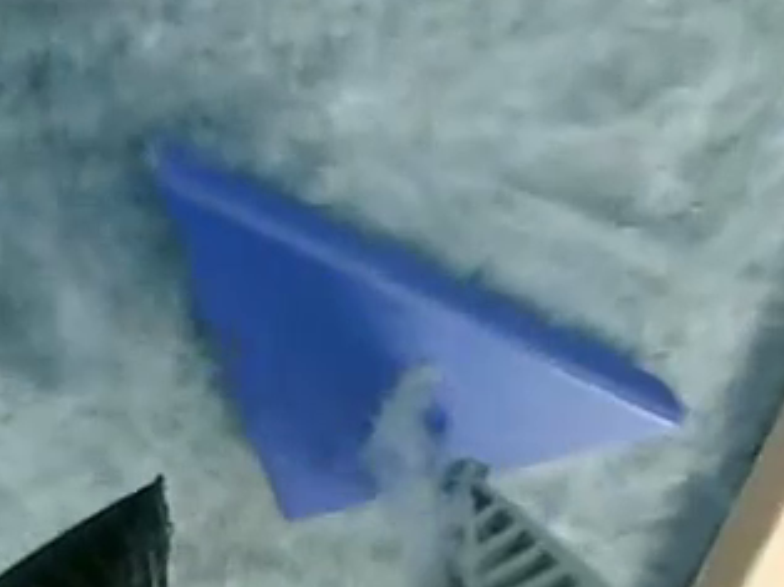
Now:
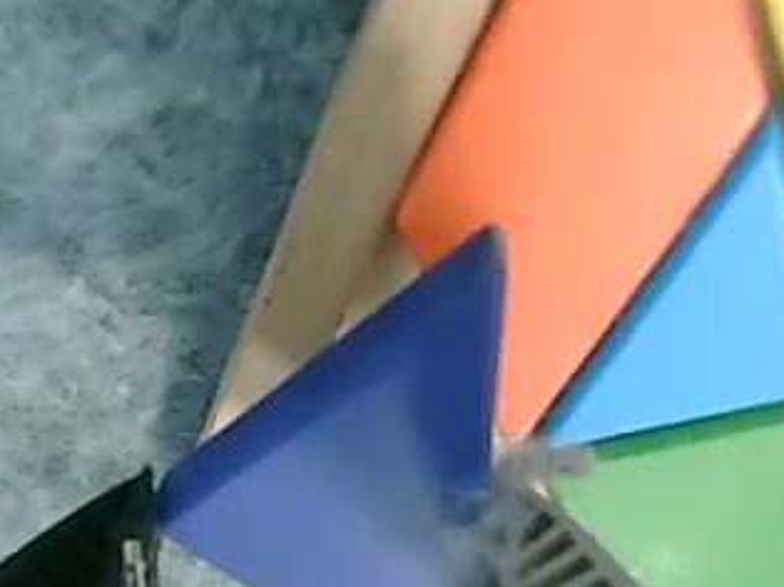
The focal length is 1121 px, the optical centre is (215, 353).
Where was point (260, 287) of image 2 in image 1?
[755, 491]
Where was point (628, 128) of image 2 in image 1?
out of view
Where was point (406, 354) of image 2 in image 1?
moved
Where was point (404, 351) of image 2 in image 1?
moved
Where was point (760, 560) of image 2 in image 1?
out of view
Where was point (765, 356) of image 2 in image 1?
out of view
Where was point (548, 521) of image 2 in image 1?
on the gripper
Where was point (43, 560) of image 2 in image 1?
on the gripper
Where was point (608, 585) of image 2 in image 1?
on the gripper
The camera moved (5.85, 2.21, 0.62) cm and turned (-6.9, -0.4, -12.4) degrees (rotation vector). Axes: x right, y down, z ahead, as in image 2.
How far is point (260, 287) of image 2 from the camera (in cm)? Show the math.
Same point in image 1: (755, 491)
Lens distortion: small
With the camera's turn undone = (755, 491) rotated by (6.9, 0.4, 12.4) degrees = (730, 469)
Parallax in x = 730 - 260 = 470 px
Pixels from centre = 730 - 215 = 515 px
Depth = (focal length * move right - pixels from centre * move ahead) / parallax = (1121 * 5.85 - 515 * 0.62) / 470 = (6557.85 - 319.3) / 470 = 6238.55 / 470 = 13.3 cm
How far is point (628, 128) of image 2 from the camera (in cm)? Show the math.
Same point in image 1: out of view, so can't triangulate
Estimated depth ≈ 10.6 cm
